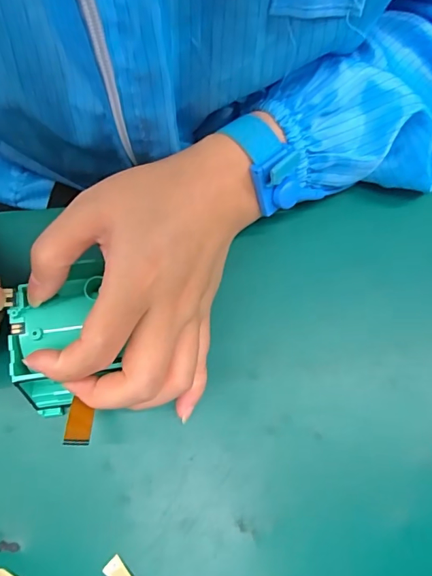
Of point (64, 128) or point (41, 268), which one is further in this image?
point (64, 128)

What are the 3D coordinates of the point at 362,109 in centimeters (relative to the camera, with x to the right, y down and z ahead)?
(7.8, -9.5, 24.7)

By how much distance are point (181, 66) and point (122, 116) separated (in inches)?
1.57

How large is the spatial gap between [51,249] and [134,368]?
0.238 feet

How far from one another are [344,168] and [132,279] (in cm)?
14.2

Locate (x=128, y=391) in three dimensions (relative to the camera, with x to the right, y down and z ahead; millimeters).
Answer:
(-43, 50, 206)

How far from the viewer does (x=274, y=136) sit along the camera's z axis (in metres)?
0.25

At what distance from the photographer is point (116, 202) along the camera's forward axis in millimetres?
218

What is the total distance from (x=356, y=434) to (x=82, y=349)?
166 millimetres

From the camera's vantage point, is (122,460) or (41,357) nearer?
(41,357)

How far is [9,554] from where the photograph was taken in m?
0.23

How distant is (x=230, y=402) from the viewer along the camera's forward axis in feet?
0.84

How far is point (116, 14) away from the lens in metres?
0.18

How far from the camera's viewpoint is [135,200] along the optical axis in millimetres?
220

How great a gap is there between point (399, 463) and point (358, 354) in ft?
0.22

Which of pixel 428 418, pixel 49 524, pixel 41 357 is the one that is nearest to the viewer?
pixel 41 357

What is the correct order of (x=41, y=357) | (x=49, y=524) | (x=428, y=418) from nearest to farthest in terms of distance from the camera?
(x=41, y=357) → (x=49, y=524) → (x=428, y=418)

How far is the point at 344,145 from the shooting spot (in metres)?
0.25

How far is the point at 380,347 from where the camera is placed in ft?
0.90

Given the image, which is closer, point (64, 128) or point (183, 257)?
point (183, 257)

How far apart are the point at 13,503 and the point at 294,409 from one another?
171mm

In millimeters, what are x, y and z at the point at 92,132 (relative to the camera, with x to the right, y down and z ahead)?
(-68, -85, 245)

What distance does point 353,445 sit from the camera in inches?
9.99
